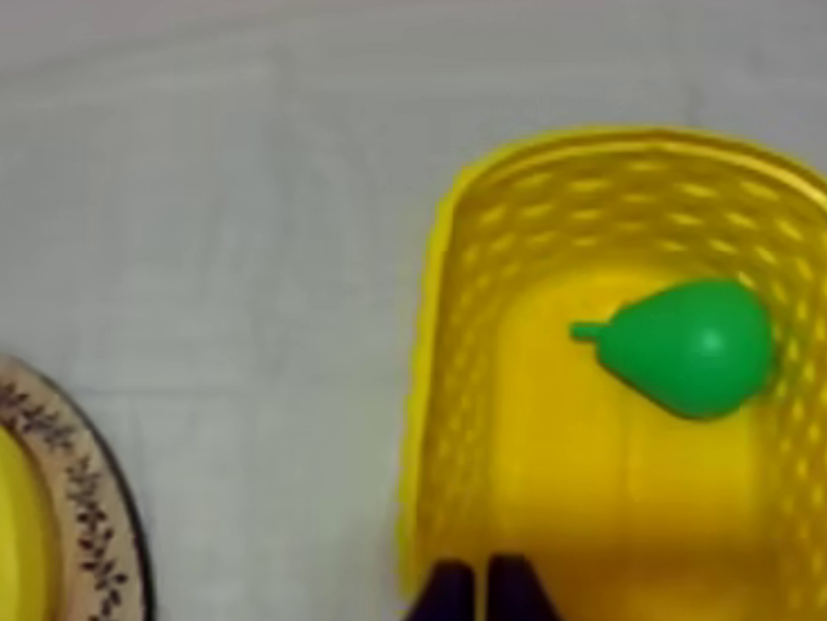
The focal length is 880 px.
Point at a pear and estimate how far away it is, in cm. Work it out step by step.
Position in the image: (684, 344)
Edges: (624, 378), (769, 323)
Apparent span = sqrt((769 - 624)^2 + (378 - 323)^2) = 155 px
Real span: about 7.0 cm
Depth = focal length * real span / apparent span = 880 * 7.0 / 155 = 39.7 cm
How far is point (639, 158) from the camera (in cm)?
35.1
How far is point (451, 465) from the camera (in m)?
0.34
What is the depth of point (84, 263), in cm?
43.8
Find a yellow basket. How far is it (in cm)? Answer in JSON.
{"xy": [704, 530], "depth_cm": 38.9}
